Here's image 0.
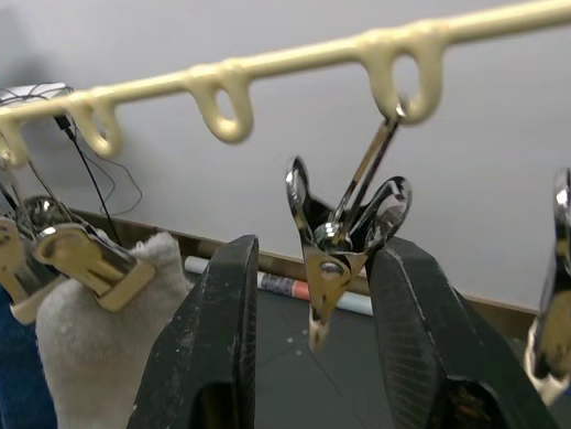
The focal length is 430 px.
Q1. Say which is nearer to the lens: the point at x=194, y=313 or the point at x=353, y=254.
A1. the point at x=194, y=313

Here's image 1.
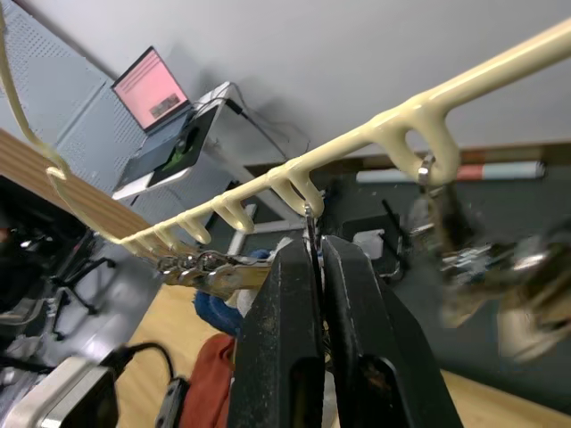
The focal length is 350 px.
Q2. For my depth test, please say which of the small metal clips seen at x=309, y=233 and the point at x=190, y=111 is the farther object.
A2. the point at x=190, y=111

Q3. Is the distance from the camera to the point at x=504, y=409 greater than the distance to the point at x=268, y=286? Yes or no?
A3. yes

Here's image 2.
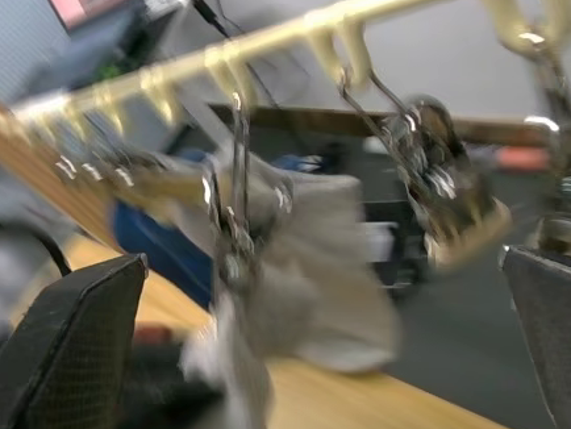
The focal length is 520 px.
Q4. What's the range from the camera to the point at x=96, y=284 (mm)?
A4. around 81 mm

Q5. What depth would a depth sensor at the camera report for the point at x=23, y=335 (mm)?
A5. around 71 mm

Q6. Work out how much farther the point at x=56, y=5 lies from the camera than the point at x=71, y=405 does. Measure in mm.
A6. around 1153 mm

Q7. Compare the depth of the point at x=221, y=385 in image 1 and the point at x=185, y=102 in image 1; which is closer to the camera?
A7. the point at x=221, y=385 in image 1

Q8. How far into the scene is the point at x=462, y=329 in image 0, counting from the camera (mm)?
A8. around 68 mm

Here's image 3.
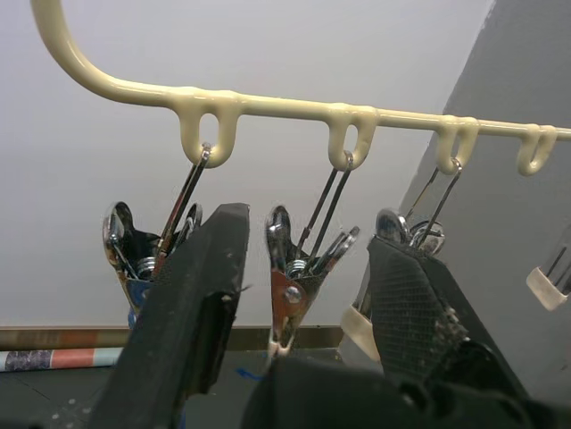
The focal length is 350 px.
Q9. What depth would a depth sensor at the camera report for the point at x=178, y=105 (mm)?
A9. around 141 mm

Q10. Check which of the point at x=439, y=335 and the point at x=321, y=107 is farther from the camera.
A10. the point at x=321, y=107

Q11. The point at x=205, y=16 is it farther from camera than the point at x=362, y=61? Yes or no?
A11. no

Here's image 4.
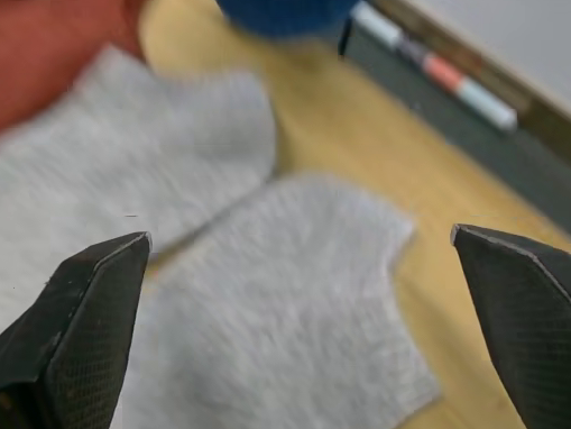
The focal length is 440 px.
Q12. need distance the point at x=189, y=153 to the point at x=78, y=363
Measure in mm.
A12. around 116 mm

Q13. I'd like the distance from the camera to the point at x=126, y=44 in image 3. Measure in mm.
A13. around 588 mm

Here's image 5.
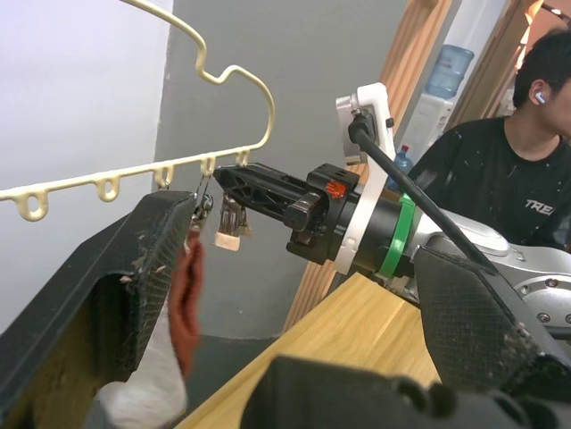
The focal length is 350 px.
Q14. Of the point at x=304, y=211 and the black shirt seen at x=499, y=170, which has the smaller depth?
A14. the point at x=304, y=211

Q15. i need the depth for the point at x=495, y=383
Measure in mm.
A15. around 70 mm

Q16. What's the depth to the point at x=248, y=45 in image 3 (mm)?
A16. around 644 mm

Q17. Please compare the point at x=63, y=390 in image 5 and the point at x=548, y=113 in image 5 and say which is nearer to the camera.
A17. the point at x=63, y=390 in image 5

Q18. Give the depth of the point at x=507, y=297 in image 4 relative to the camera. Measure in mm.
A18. around 86 mm

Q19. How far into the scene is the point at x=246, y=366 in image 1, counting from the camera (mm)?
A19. around 62 mm

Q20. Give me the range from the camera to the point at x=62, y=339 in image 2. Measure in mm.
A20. around 67 mm

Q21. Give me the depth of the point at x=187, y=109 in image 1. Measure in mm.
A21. around 1129 mm

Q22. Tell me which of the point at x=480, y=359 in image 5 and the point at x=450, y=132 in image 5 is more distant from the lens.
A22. the point at x=450, y=132 in image 5

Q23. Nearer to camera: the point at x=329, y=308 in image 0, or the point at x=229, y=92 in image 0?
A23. the point at x=229, y=92 in image 0

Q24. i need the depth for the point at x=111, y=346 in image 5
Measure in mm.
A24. around 68 mm

